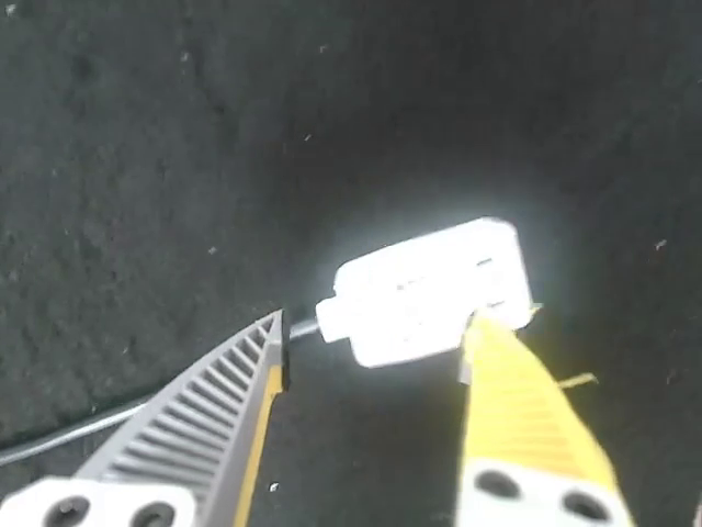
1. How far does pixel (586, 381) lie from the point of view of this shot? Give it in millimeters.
165 millimetres
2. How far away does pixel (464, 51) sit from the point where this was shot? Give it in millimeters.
153 millimetres
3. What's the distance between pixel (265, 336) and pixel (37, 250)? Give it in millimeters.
89 millimetres
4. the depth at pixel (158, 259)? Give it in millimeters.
158 millimetres
